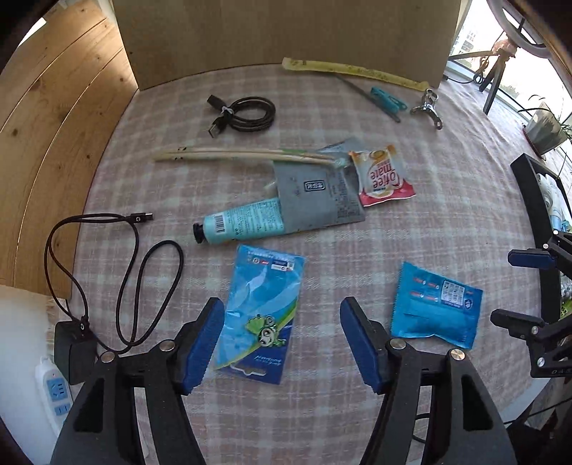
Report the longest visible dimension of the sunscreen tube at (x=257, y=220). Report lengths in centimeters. Around 8.1 cm
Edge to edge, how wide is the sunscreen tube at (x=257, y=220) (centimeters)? Around 2.9 cm
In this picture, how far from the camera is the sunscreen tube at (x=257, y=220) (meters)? Around 0.193 m
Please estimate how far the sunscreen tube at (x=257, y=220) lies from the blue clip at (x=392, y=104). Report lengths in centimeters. Around 24.9 cm
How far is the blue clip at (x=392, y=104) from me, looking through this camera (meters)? Around 0.237 m
